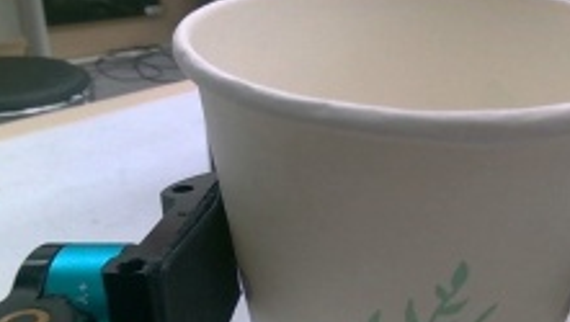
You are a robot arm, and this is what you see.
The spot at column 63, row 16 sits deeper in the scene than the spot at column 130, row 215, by 224.6 centimeters.
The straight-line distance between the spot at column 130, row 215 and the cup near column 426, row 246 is 28.8 centimeters.
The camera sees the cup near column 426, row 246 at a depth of 6.2 centimeters.
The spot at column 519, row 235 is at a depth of 6.2 centimeters.
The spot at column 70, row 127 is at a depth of 43.9 centimeters.
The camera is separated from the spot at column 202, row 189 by 9.5 centimeters.
